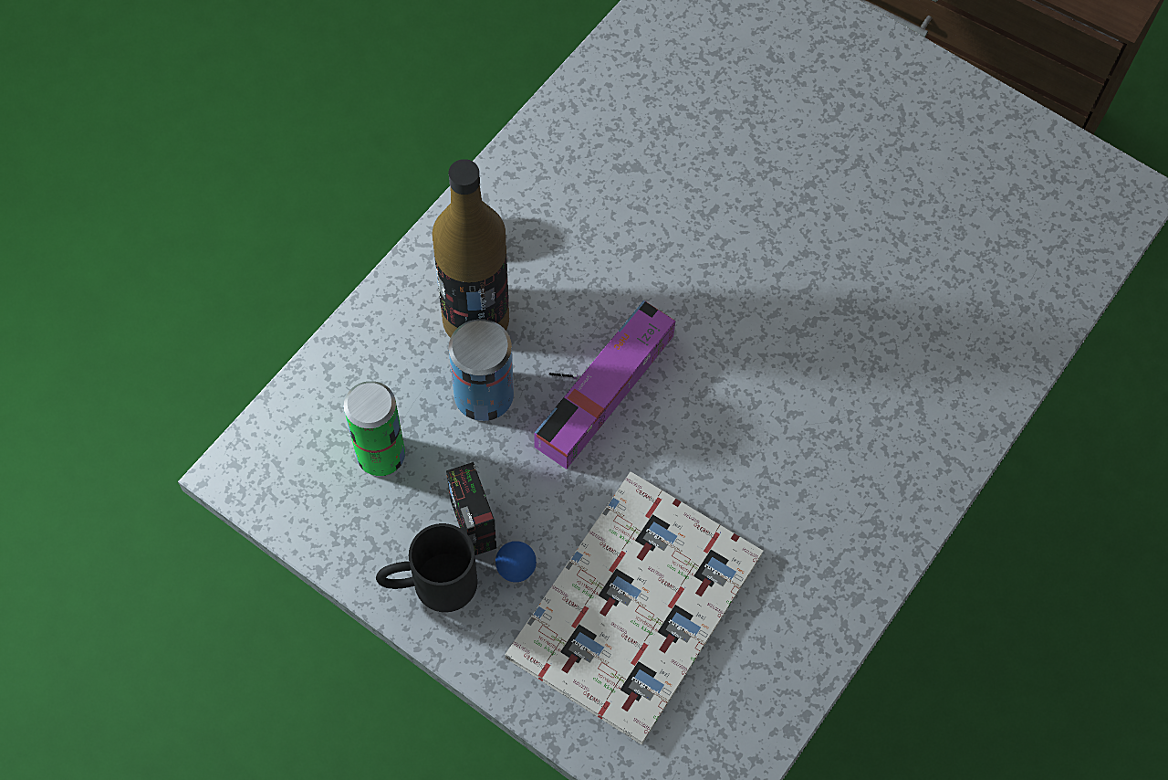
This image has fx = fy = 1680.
depth reading for the book @ (634,606): 1.75 m
range to the can @ (375,427): 1.71 m
direct distance the mug @ (437,564)–the can @ (375,427): 0.17 m
